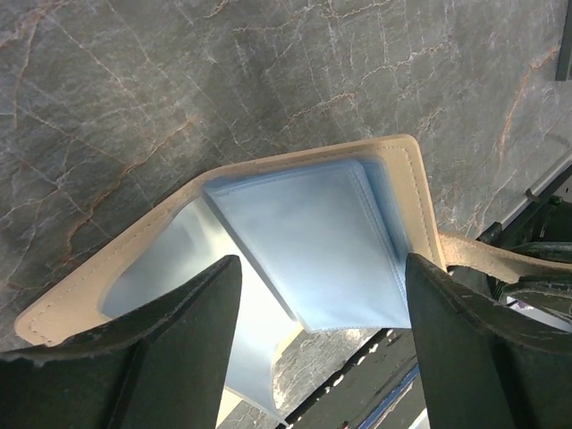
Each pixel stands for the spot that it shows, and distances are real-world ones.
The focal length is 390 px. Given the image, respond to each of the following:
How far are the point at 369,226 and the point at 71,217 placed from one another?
0.327 ft

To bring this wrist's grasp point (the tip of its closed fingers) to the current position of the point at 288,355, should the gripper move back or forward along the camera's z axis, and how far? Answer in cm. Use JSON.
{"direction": "forward", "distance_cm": 6.2}

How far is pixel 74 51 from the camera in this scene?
0.122 metres

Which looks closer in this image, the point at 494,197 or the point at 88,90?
the point at 88,90

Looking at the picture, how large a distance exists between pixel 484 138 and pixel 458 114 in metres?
0.044

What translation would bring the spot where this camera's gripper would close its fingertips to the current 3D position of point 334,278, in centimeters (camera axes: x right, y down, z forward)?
(0.7, 0.8, 1.4)

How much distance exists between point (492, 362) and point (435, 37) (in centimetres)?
20.1

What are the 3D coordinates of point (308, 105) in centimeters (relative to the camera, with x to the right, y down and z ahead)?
(1.1, -5.0, 17.6)

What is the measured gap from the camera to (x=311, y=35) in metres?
0.167

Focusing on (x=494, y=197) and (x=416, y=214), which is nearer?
(x=416, y=214)

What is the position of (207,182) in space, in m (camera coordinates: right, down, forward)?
(-0.029, -0.012, 0.148)

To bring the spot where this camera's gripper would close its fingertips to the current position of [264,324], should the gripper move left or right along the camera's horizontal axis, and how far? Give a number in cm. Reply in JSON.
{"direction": "left", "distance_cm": 2.4}

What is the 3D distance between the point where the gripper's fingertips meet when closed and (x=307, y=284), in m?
0.025

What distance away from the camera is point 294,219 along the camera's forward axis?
149mm

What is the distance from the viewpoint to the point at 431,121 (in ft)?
0.758

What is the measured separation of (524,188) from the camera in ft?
1.111

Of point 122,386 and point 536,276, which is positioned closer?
point 122,386

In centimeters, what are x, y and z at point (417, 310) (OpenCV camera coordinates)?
(4.4, 3.2, 12.4)

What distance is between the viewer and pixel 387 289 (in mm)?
155

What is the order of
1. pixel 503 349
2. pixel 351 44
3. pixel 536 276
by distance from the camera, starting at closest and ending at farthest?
pixel 503 349, pixel 536 276, pixel 351 44

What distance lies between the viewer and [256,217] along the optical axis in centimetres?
15.1

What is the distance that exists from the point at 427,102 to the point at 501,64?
0.089m

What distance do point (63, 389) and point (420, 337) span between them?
0.330 feet

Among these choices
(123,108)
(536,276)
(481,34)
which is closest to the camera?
(536,276)

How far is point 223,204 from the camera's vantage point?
14.8 centimetres

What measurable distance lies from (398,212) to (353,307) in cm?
6.1

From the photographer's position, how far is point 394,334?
0.269 m
